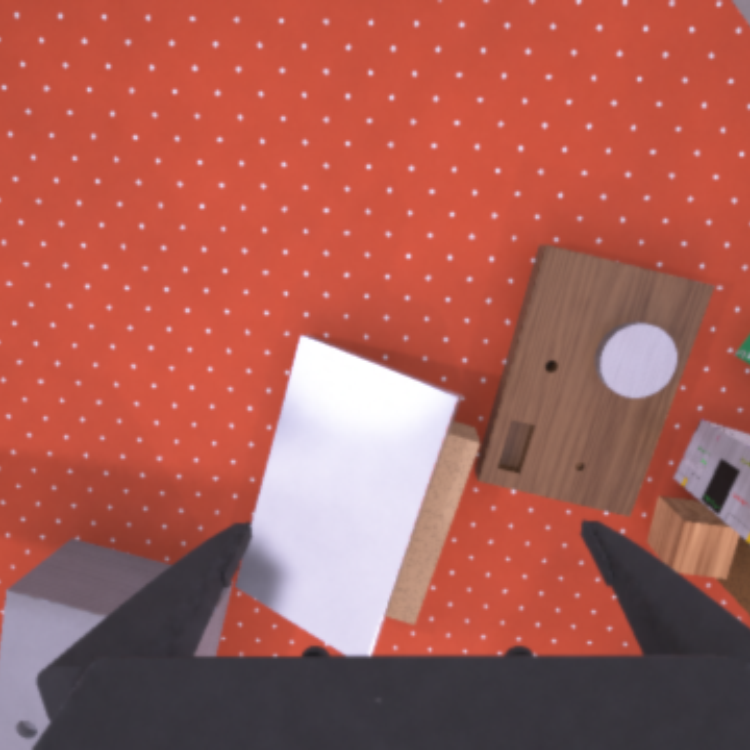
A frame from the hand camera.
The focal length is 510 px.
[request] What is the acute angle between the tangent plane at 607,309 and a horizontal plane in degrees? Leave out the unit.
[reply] 0
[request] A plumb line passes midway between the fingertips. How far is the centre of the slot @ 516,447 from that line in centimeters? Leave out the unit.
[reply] 6.4
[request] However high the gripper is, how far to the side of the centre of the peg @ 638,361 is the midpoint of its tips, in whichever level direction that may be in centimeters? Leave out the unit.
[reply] 11.9
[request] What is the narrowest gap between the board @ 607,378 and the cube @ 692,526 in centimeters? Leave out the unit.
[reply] 2.1
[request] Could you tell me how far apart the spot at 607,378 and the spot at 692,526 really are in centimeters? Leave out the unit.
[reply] 9.8
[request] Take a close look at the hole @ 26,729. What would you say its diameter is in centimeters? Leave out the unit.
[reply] 1.3
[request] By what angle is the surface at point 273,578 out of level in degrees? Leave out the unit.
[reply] 21
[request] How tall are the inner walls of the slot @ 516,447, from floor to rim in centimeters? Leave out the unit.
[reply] 0.8
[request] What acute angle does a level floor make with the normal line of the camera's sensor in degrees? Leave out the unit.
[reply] 77
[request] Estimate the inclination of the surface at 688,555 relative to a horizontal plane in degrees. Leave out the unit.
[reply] 1
